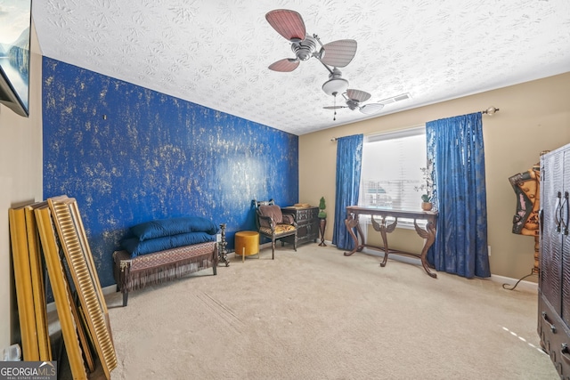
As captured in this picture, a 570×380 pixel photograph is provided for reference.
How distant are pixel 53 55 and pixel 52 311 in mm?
2598

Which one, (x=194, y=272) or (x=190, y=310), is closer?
(x=190, y=310)

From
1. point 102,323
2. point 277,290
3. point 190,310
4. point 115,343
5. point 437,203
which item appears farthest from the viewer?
point 437,203

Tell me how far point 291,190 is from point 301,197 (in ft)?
1.07

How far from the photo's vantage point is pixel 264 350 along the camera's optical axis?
1612 mm

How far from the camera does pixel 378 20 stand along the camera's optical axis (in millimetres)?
1674

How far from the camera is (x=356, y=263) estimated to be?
11.4ft

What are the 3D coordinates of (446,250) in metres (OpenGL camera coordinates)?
(2.40, -0.90, -3.08)

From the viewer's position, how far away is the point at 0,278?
0.94 meters

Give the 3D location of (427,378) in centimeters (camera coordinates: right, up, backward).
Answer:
(94, -125, -137)

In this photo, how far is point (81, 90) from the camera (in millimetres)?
2357

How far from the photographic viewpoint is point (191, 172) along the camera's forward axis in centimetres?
331

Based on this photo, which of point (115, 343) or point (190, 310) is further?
point (190, 310)

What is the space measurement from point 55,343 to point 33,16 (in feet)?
8.12

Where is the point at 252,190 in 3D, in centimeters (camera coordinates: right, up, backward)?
(-66, -2, -423)

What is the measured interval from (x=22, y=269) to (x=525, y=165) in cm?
479

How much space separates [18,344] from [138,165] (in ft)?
6.98

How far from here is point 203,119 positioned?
344cm

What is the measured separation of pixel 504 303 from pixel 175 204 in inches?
168

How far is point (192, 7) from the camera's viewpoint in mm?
1565

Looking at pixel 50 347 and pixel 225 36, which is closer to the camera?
pixel 50 347

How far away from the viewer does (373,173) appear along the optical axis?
160 inches

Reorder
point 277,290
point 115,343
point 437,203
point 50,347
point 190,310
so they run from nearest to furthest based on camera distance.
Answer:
point 50,347
point 115,343
point 190,310
point 277,290
point 437,203
